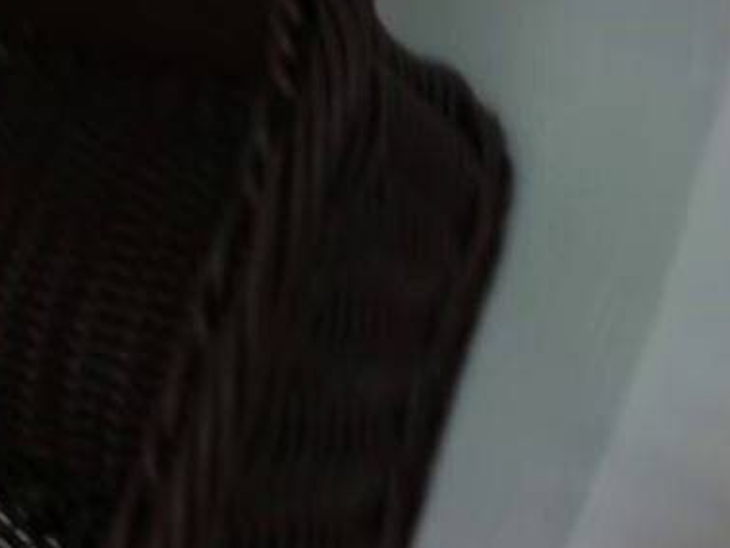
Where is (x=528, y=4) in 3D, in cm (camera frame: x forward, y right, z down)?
(34.9, 4.9, -8.2)

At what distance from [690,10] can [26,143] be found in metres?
0.258

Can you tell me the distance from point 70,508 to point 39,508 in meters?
0.014

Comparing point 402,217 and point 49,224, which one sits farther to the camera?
point 49,224

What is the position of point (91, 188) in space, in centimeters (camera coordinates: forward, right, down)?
(42.8, -9.8, -3.1)

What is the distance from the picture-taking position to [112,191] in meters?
0.422

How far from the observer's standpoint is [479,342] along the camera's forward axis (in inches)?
13.34

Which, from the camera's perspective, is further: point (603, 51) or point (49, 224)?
point (49, 224)

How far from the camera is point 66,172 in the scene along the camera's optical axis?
43.7 cm

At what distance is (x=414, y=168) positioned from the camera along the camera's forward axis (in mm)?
287

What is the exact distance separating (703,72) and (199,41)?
0.515ft

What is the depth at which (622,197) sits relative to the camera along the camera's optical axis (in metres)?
0.320

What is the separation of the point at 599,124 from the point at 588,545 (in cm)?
11.6

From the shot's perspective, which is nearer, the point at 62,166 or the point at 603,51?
the point at 603,51

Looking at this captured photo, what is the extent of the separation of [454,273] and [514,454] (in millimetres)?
54

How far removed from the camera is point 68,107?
0.444m

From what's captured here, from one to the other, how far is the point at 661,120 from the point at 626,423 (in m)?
0.083

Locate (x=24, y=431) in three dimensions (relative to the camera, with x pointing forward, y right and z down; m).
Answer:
(0.424, -0.118, 0.054)

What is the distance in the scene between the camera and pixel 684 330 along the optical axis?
0.304m

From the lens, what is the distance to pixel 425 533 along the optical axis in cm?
34.0

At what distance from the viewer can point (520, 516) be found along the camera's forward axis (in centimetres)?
32.5
